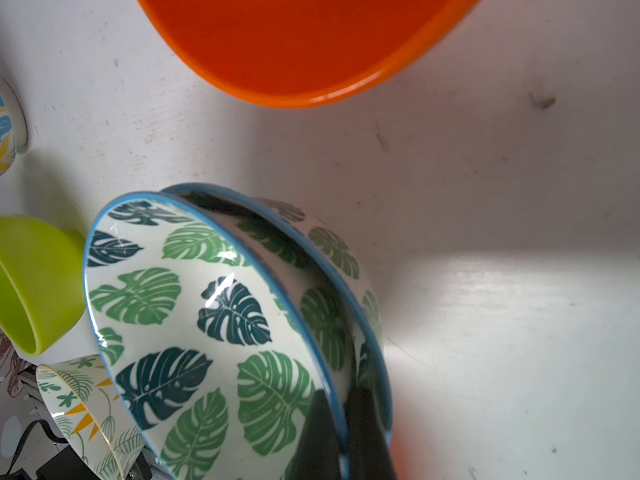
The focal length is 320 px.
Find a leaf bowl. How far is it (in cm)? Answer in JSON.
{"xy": [77, 374], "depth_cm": 26.3}
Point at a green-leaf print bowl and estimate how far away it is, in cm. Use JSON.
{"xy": [210, 352], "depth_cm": 15.0}
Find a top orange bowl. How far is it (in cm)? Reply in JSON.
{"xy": [296, 23], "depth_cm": 9.1}
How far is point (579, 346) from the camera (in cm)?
11.4
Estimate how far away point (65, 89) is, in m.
0.217
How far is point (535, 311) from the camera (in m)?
0.117
